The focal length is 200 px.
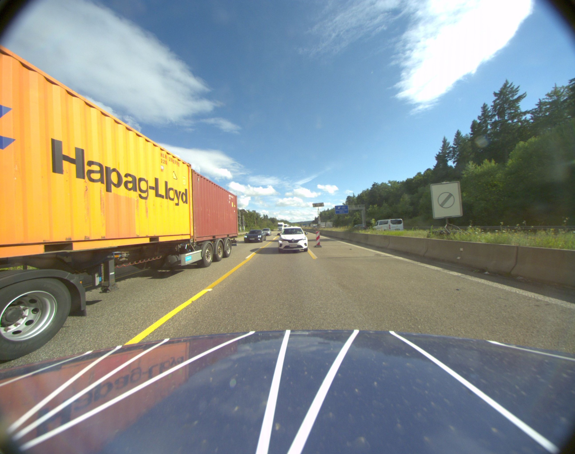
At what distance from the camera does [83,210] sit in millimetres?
3366

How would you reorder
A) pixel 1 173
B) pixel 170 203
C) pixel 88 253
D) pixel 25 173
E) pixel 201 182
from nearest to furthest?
pixel 1 173, pixel 25 173, pixel 88 253, pixel 170 203, pixel 201 182

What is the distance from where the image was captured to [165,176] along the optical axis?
565 centimetres

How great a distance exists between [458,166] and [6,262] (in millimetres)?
107521

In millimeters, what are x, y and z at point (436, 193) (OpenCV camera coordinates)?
(6751, -1640, 9245)

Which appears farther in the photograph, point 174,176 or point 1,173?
point 174,176

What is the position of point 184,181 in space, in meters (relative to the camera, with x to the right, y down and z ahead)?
(-3.40, -1.57, 6.61)

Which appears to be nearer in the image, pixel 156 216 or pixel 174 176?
pixel 156 216

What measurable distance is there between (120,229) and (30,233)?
141cm

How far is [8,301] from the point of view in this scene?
7.92 feet

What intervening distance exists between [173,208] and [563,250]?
10.3 m

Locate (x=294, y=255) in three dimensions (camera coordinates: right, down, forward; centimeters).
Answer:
(36, 154, 1179)

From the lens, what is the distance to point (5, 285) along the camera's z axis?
2.58 metres

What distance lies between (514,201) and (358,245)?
2212 cm

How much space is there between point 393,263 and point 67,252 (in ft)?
31.3

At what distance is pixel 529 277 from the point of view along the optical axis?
16.8 ft

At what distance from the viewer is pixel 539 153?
69.3ft

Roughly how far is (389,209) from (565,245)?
58.4 meters

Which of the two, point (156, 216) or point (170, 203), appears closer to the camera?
point (156, 216)

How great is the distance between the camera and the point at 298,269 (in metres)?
7.91

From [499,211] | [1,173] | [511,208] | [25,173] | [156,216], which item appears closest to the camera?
[1,173]

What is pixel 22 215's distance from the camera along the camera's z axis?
263 centimetres

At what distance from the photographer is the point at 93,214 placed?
11.6ft
